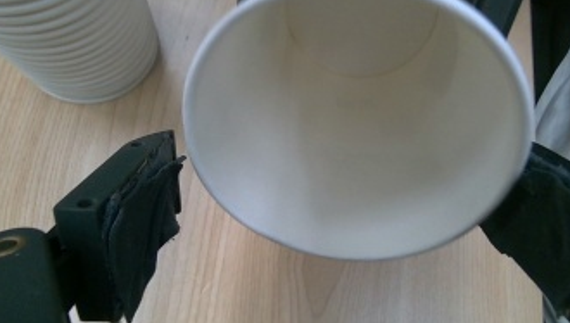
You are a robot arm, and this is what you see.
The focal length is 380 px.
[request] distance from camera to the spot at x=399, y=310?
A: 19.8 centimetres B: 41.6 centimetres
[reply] A
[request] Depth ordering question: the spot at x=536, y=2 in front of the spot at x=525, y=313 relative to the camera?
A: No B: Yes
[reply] A
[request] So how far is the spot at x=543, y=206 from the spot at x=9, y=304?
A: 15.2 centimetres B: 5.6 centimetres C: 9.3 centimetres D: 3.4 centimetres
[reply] C
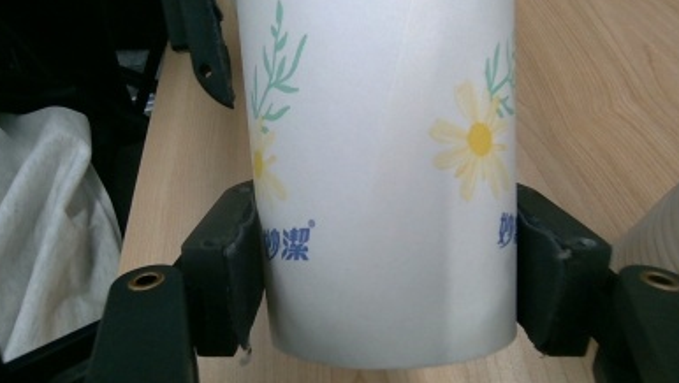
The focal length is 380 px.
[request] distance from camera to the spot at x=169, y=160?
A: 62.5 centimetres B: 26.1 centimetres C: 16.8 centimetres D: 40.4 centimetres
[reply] B
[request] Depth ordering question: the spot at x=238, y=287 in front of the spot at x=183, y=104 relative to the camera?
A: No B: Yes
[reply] B
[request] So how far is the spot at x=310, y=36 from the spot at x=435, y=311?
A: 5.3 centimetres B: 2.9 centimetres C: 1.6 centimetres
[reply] A
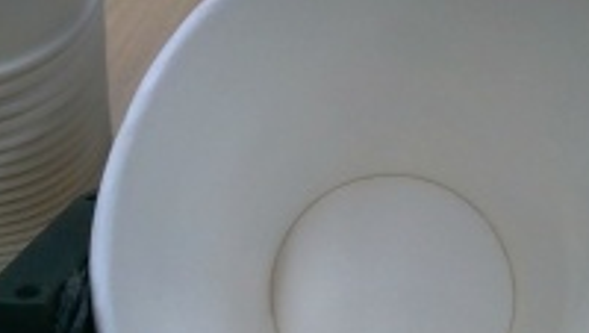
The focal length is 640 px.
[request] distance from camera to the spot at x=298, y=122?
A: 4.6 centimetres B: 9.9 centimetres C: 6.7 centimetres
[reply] B
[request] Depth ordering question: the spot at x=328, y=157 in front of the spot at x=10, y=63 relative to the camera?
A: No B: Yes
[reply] B
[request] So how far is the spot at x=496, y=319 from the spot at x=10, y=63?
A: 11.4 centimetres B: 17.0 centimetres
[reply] A
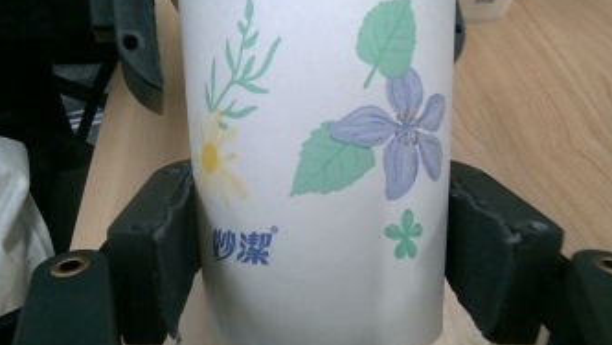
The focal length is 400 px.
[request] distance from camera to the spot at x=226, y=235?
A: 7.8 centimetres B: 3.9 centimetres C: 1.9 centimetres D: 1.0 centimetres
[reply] A
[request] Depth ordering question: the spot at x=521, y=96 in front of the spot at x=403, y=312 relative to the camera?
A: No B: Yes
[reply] A
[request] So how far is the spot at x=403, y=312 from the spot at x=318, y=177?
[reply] 3.2 centimetres
